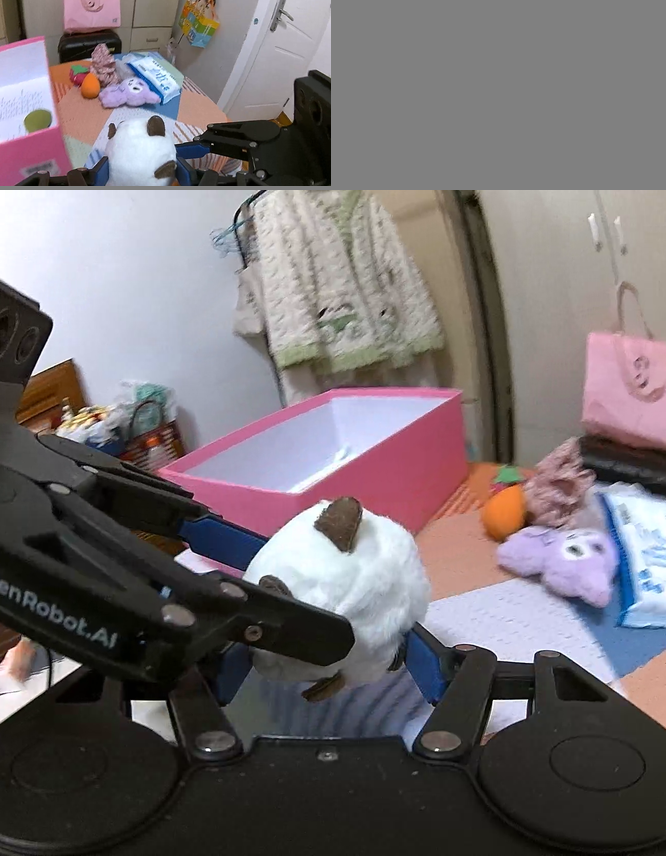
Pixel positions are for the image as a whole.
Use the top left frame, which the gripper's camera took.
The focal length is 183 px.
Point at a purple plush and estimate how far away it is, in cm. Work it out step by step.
Location: (129, 92)
Endpoints: (98, 97), (149, 89)
Span in pixels = √((149 − 98)² + (97 − 89)²) = 52 px
Actual span ≈ 10.5 cm
Distance from the camera = focal length × actual span ÷ span in pixels = 183 × 10.5 ÷ 52 = 37.0 cm
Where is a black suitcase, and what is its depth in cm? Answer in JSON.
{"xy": [90, 43], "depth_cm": 89.1}
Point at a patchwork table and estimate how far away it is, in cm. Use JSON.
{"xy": [80, 116], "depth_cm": 33.5}
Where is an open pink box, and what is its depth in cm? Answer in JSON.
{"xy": [5, 163], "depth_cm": 16.3}
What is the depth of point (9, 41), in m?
0.922
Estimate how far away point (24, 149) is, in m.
0.165
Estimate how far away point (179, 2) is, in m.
1.142
